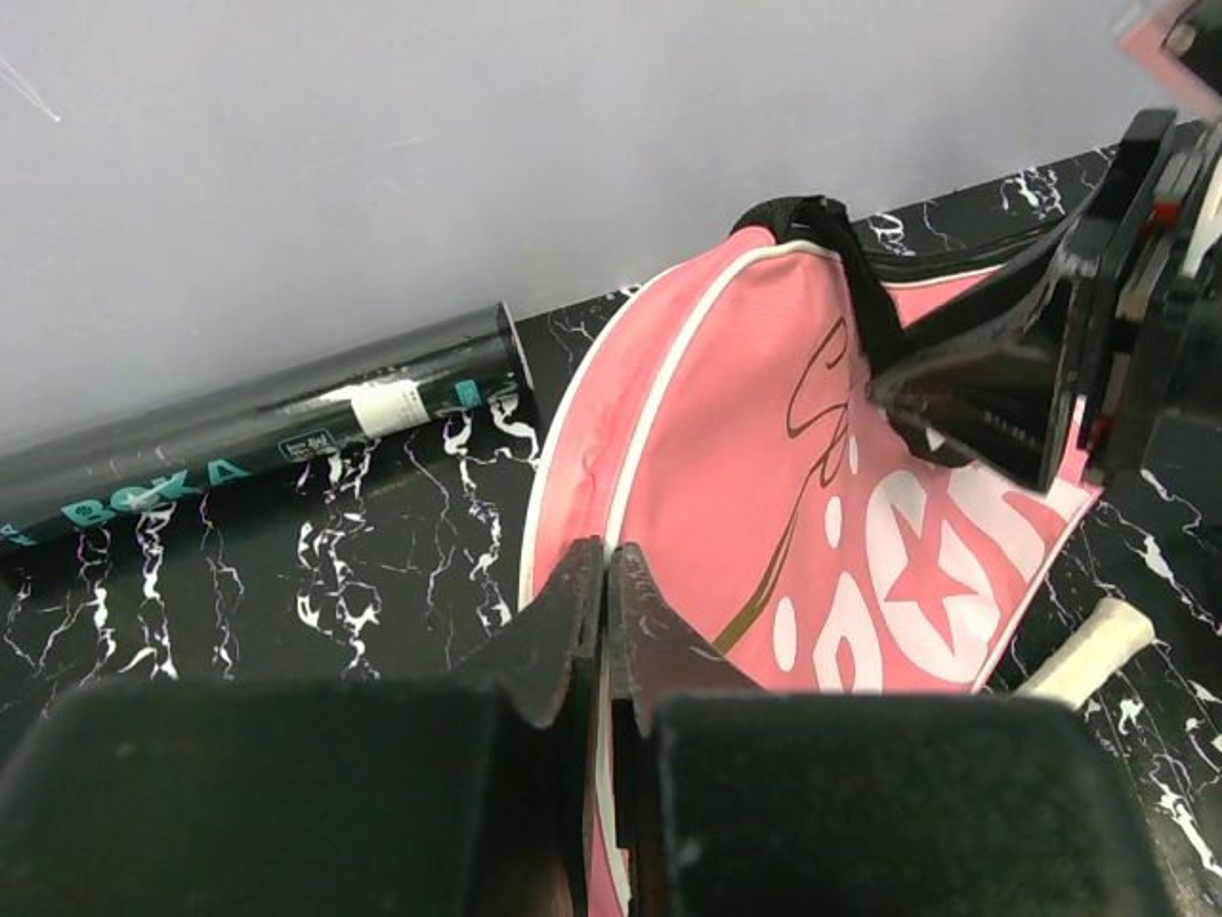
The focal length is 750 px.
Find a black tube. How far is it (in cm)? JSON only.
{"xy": [86, 478], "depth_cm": 47.6}
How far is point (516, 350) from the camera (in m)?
0.506
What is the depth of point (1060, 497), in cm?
38.8
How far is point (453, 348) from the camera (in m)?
0.502
